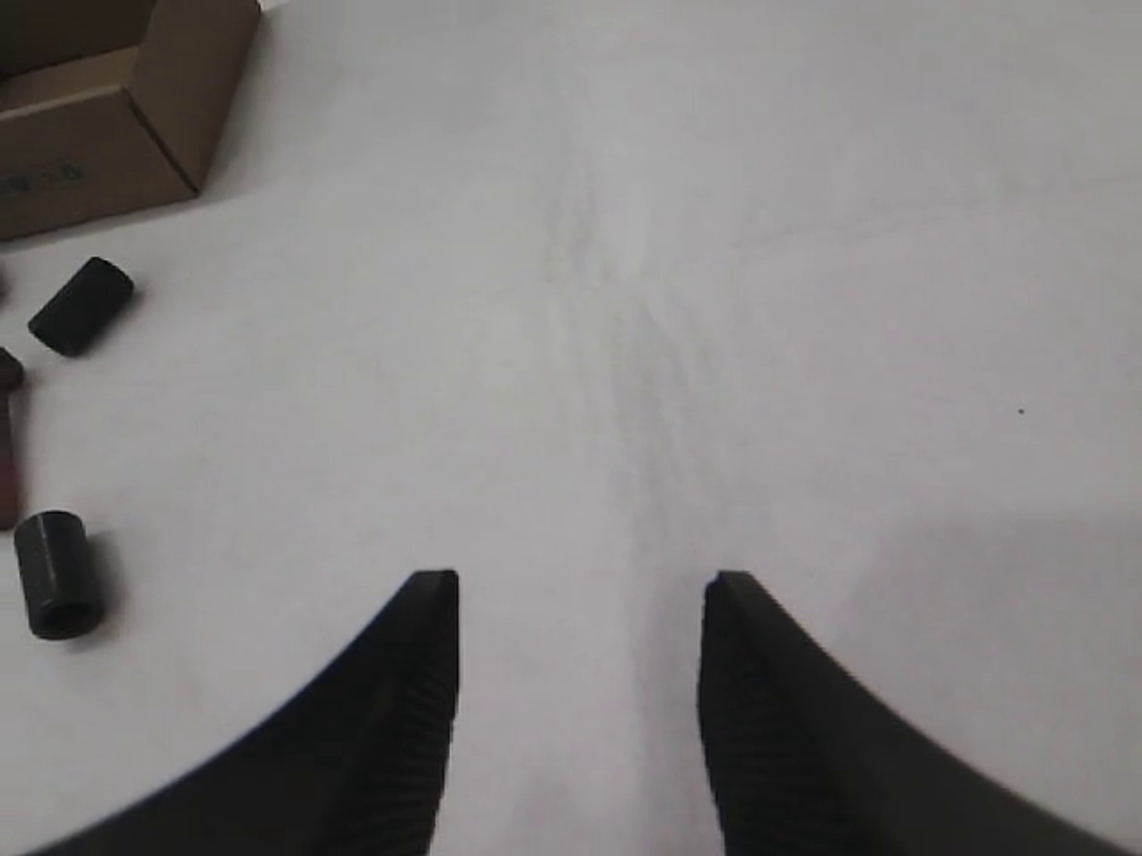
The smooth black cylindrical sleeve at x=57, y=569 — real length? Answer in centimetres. 3.6
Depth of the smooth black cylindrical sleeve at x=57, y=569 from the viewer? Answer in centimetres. 23.6
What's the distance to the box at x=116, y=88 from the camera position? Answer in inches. 12.5
